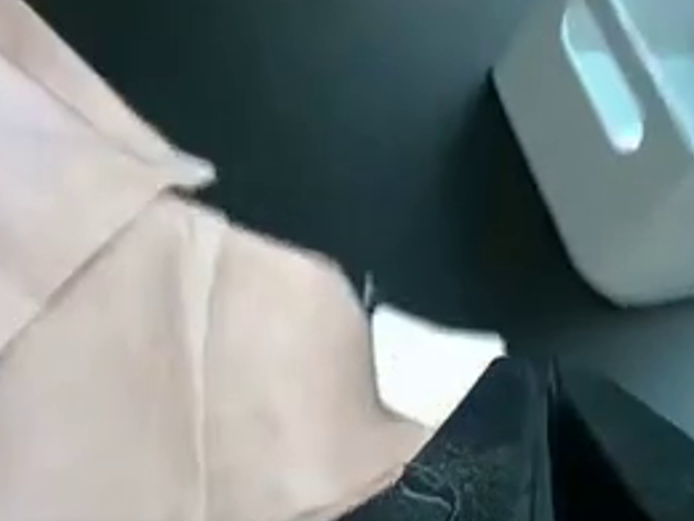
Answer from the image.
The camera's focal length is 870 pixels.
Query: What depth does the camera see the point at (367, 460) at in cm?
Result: The point at (367, 460) sits about 25.0 centimetres away.
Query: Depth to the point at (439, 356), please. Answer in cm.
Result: About 27.8 centimetres.
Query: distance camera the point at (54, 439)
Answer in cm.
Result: About 22.1 centimetres from the camera.
